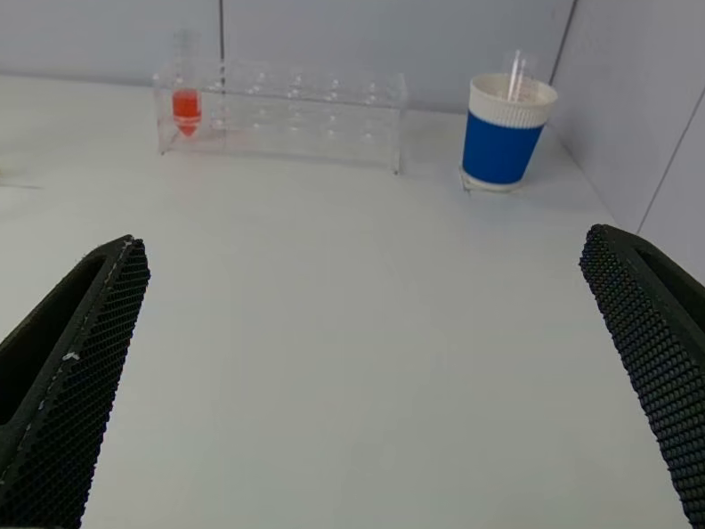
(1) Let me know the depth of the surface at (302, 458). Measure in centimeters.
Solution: About 30.0cm.
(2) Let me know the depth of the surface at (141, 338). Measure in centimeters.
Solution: About 35.7cm.
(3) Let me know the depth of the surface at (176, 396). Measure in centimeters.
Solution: About 32.4cm.
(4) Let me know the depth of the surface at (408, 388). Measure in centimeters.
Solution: About 34.7cm.
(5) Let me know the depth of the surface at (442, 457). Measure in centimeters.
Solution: About 31.1cm.
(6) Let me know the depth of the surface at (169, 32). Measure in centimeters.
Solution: About 67.6cm.
